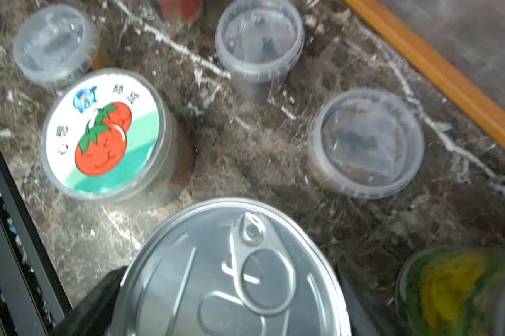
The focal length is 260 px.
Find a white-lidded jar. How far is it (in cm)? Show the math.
Location: (260, 23)
Edges: (219, 19), (293, 65)
Size in pixels = sqrt((293 - 219)^2 + (65 - 19)^2) = 87 px
True size: about 6.7 cm
Depth = focal length * true size / size in pixels = 260 * 6.7 / 87 = 20.0 cm
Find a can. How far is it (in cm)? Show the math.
Location: (116, 151)
Edges: (112, 204), (125, 70)
Size in pixels = sqrt((125 - 112)^2 + (204 - 70)^2) = 135 px
True size: about 8.2 cm
Depth = focal length * true size / size in pixels = 260 * 8.2 / 135 = 15.8 cm
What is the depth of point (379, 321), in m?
0.07
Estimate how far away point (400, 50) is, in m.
0.25
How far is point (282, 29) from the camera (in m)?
0.21
